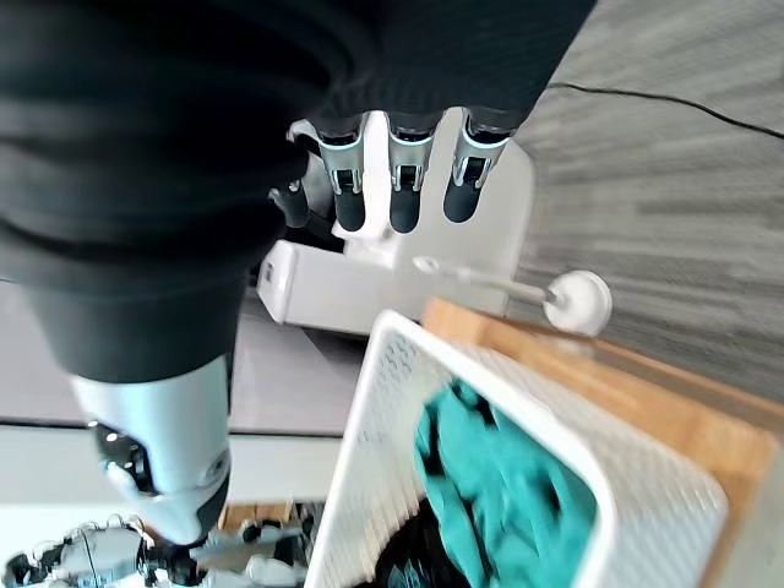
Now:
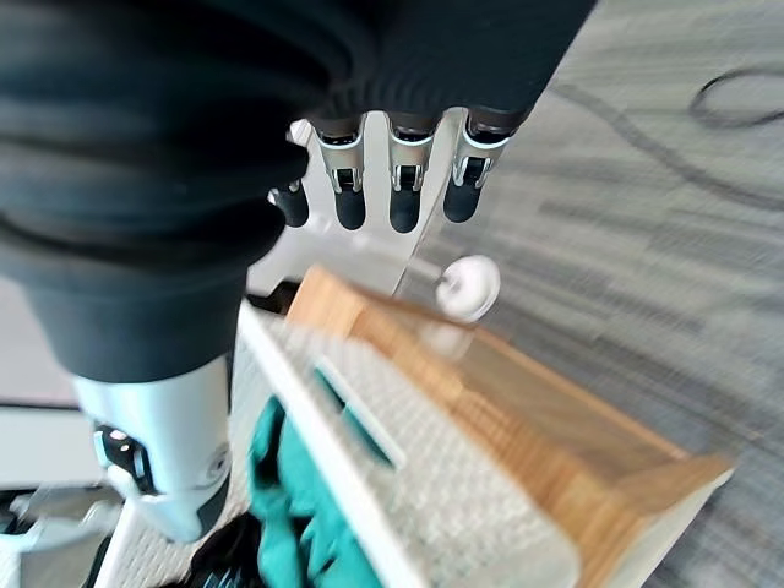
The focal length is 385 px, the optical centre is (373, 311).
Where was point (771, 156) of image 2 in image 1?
out of view
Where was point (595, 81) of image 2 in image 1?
[668, 84]
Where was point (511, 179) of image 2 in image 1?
[602, 188]
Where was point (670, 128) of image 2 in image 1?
[757, 108]
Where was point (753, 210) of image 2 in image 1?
out of view
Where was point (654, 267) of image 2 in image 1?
[776, 246]
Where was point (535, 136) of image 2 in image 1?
[618, 148]
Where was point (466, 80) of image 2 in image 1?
on the gripper
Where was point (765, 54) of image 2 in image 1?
out of view
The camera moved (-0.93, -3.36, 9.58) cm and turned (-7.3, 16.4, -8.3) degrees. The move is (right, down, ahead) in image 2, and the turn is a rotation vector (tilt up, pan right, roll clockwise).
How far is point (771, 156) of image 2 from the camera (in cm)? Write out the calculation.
Same point in image 1: out of view, so can't triangulate
Depth ~ 52.2 cm
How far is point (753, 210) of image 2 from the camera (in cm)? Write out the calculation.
Same point in image 1: out of view, so can't triangulate
Depth ~ 52.3 cm
